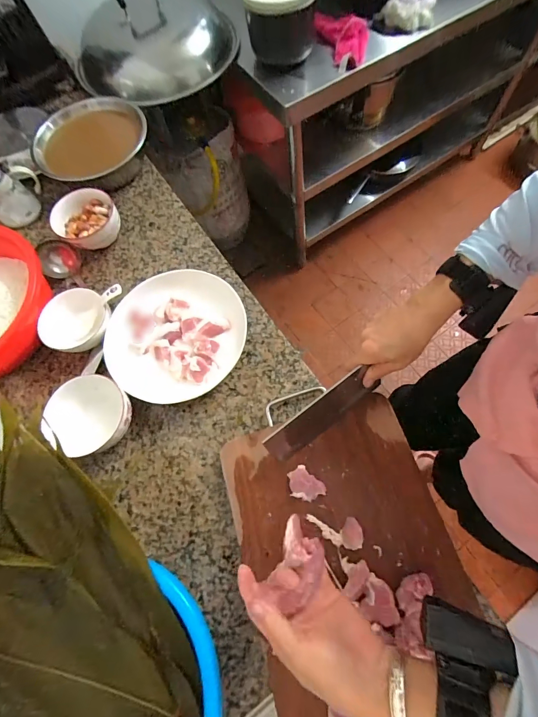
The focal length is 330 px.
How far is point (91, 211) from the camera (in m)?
0.59
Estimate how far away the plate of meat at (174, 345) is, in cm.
54.5
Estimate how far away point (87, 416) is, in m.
0.45
